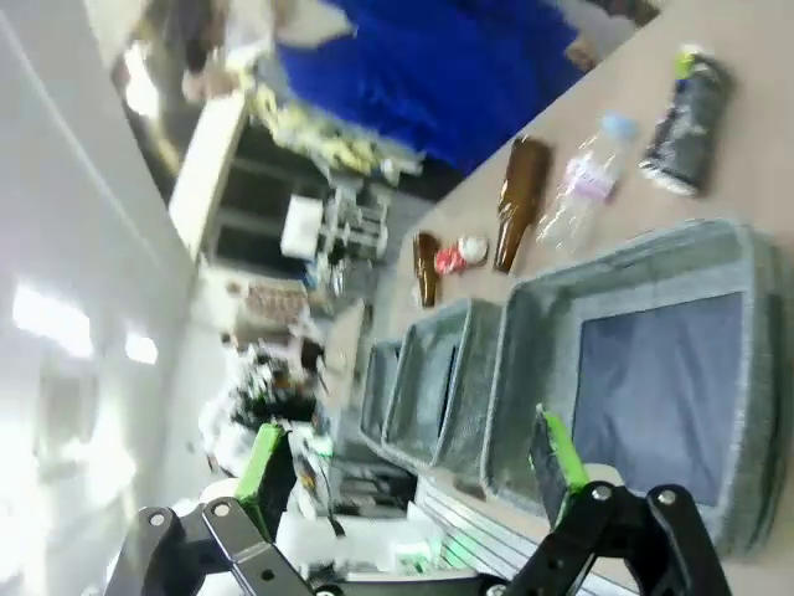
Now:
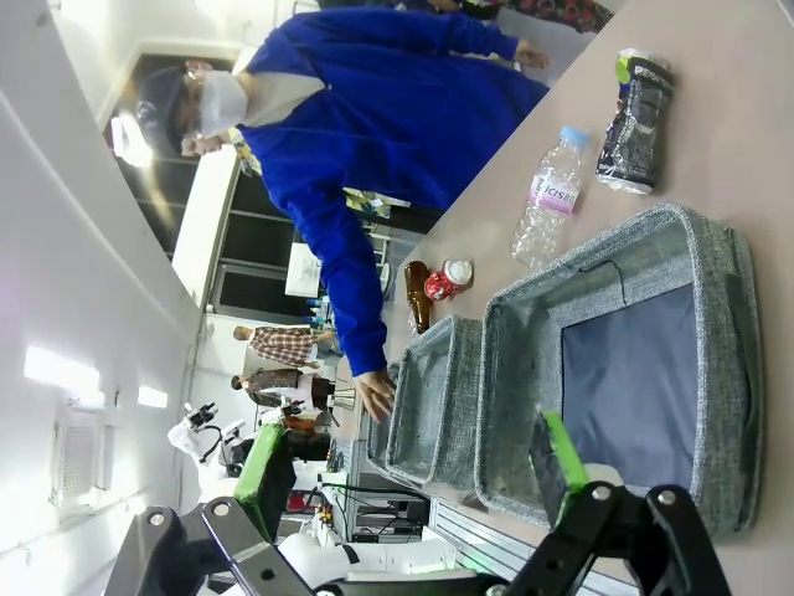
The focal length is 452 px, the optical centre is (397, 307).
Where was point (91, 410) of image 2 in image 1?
[79, 362]
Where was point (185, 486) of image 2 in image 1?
[169, 443]
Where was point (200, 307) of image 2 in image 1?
[194, 258]
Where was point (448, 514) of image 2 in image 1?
[438, 495]
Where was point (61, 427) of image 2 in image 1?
[48, 379]
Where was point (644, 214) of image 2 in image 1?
[696, 220]
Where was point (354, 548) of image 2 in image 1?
[341, 523]
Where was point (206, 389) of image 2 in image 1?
[195, 343]
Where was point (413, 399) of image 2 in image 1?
[414, 376]
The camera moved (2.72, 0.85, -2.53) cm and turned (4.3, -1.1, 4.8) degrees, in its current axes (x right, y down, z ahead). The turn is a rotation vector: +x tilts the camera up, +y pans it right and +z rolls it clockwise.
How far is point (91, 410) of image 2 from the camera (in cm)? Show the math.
Match in image 1: (79, 362)
Lens distortion: too large to triangulate
Depth by eye ~ 262.9 cm
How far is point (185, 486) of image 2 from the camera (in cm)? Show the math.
Match in image 1: (169, 443)
Lens distortion: too large to triangulate
Depth by eye ~ 460.5 cm
